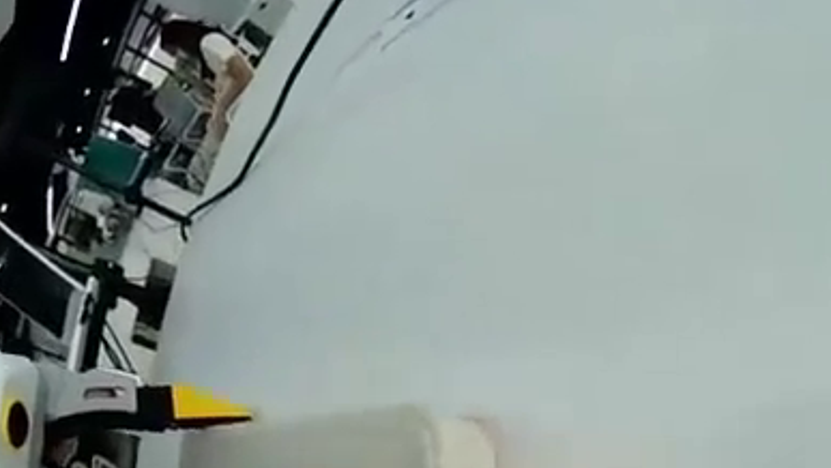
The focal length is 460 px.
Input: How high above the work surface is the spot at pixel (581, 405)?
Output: 0.0 inches.
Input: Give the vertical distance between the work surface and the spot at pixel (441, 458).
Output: 1.5 inches.
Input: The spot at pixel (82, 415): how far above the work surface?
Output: 4.3 inches.
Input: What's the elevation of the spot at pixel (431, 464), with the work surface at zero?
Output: 1.5 inches.
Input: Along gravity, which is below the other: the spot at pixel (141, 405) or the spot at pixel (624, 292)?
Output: The spot at pixel (624, 292).
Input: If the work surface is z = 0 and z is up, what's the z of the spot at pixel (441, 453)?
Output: 1.5 inches.
